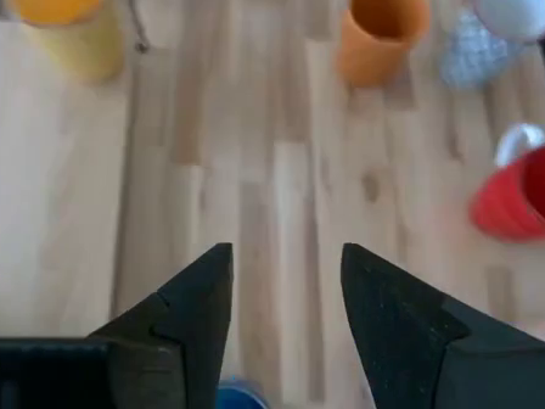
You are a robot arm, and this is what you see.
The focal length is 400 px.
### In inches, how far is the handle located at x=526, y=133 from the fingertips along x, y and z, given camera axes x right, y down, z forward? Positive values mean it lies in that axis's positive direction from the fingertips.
(10.5, -3.2, 11.5)

